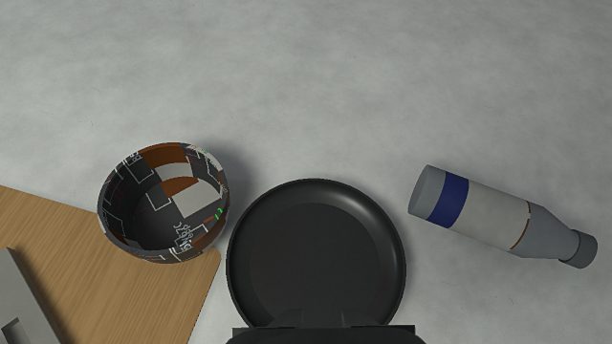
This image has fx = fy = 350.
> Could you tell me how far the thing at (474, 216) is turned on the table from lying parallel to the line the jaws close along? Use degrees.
24 degrees
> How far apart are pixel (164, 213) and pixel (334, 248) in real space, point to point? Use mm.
155 millimeters
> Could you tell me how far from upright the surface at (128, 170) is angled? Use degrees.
2 degrees
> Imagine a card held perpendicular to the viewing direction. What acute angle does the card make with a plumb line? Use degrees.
60 degrees
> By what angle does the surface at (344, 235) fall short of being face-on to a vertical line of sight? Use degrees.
0 degrees
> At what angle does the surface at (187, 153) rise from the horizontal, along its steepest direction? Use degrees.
87 degrees
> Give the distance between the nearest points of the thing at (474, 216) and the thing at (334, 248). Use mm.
19 millimeters
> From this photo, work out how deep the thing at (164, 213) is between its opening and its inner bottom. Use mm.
43 millimeters
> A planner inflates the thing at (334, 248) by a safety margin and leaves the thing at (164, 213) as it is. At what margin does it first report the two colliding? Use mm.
8 millimeters
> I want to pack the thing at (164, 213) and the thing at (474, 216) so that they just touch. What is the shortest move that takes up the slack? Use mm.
157 millimeters
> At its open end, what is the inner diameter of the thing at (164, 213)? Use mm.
92 millimeters
